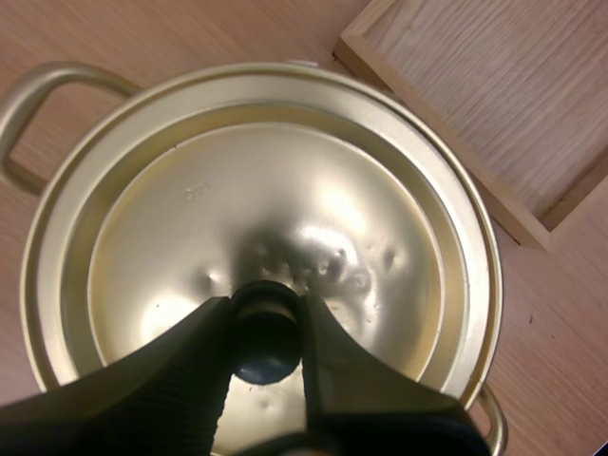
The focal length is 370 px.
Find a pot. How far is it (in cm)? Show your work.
Pixel: (231, 176)
Endpoints: (38, 208), (501, 273)
Span in the image = √((501 - 38)² + (273 - 208)²) = 468 px
True span ≈ 16.0 cm
Distance = focal length × true span / span in the image = 370 × 16.0 / 468 = 12.6 cm
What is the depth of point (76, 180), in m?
0.123
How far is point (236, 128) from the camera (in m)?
0.132
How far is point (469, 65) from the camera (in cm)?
20.0
